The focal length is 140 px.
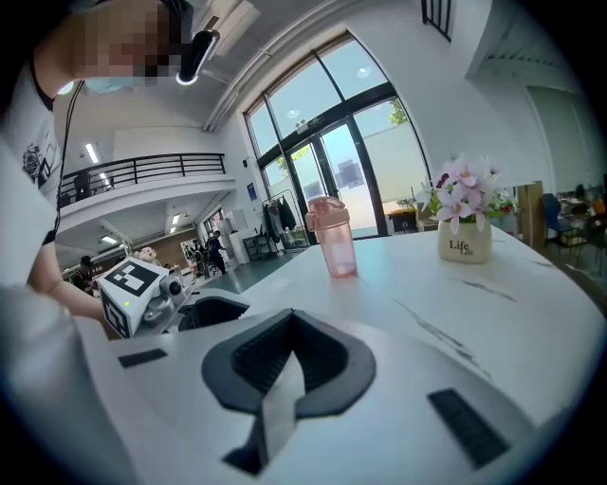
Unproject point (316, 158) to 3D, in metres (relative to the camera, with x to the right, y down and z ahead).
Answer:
(0.410, -1.697, 2.638)

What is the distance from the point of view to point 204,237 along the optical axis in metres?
4.91

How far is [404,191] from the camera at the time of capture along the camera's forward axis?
1.92 m

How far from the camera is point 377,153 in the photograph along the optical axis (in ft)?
6.45

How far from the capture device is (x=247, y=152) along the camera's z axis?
10.910ft

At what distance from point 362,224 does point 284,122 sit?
290.0 centimetres

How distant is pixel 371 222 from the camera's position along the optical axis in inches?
94.89

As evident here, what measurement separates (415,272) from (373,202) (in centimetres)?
244.8

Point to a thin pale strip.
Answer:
(278,408)

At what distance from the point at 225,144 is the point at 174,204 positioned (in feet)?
7.97

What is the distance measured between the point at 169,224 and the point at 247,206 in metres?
3.24

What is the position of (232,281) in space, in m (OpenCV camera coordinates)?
(-1.366, 0.853, 2.906)

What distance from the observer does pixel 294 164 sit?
300.0cm

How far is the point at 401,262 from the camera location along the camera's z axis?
0.28 m

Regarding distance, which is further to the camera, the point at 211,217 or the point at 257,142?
the point at 211,217

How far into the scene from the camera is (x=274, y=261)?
132.15 inches

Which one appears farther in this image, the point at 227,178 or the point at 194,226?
the point at 194,226

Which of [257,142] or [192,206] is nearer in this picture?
[257,142]
